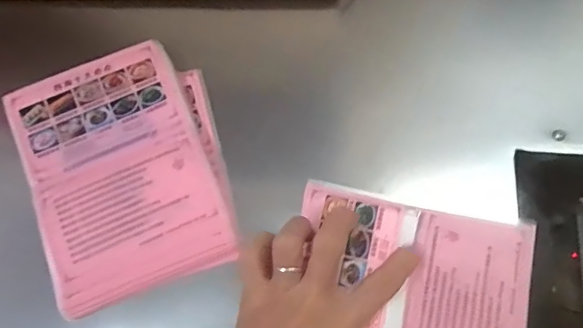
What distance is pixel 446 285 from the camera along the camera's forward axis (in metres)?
0.311

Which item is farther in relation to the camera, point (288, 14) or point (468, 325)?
point (288, 14)

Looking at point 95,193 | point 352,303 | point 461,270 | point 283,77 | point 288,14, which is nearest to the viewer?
point 352,303

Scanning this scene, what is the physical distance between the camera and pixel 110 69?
14.78 inches

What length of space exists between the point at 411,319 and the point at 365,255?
0.172ft

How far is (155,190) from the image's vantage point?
13.36 inches

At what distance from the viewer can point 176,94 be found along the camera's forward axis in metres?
0.370

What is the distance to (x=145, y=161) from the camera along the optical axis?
347 mm

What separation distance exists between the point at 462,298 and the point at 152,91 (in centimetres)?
27.2

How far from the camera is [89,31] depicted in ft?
1.767

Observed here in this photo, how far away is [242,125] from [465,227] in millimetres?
449

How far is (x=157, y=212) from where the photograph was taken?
33.7 centimetres

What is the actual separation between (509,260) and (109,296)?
0.274 m

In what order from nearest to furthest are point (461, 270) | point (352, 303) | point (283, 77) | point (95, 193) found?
point (352, 303) → point (461, 270) → point (95, 193) → point (283, 77)

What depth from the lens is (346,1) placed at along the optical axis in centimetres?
41.2

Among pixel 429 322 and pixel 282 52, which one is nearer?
pixel 429 322

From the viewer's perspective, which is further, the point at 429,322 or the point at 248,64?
the point at 248,64

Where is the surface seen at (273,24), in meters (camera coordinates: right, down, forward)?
(-0.023, -0.182, 0.624)

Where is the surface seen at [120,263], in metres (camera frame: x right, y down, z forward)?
(-0.117, 0.069, 0.328)

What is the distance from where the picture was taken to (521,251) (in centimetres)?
30.7

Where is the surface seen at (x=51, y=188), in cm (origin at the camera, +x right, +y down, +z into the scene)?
(-17.1, 1.8, 34.6)

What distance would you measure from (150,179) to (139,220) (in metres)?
0.030

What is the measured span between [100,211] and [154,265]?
5.8 centimetres
